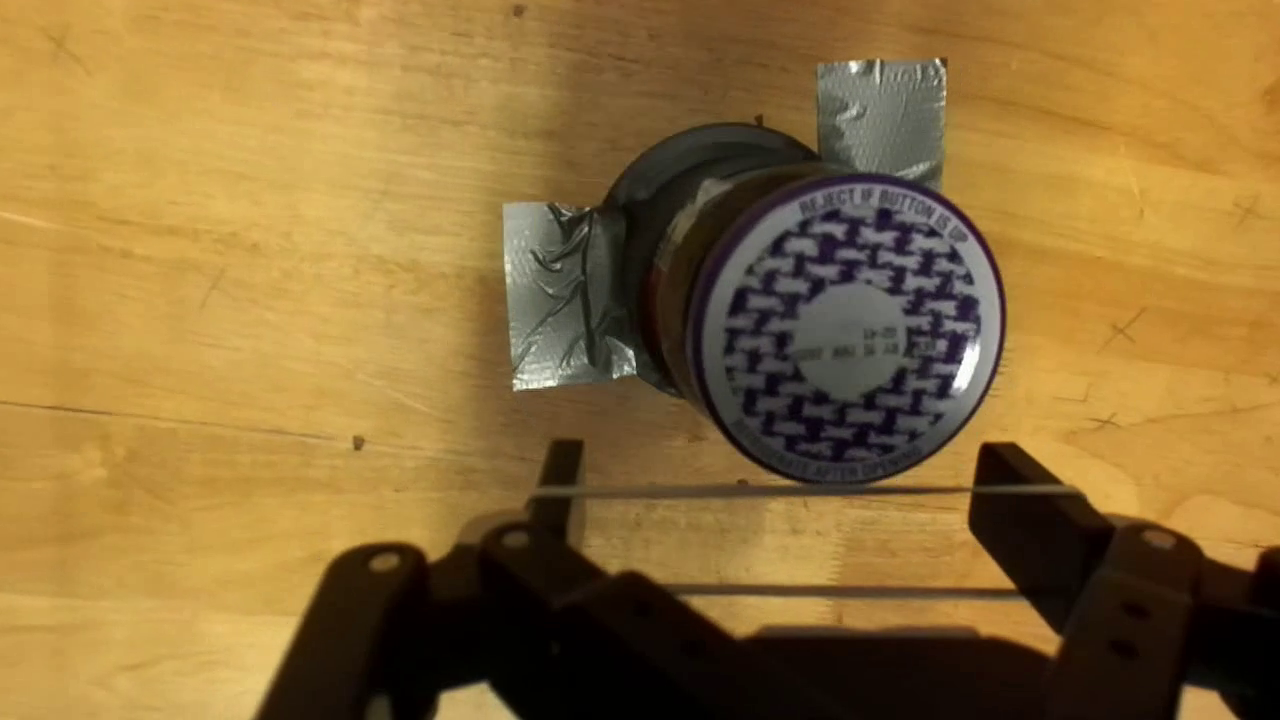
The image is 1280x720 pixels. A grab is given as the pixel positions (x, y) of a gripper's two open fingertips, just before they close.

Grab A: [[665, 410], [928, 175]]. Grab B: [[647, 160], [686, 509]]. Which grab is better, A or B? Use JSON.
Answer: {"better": "A", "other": "slips"}

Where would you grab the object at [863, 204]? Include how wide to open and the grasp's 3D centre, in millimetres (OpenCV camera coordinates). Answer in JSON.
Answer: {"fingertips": [[714, 465], [908, 149]], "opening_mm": 88, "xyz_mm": [40, -12, 177]}

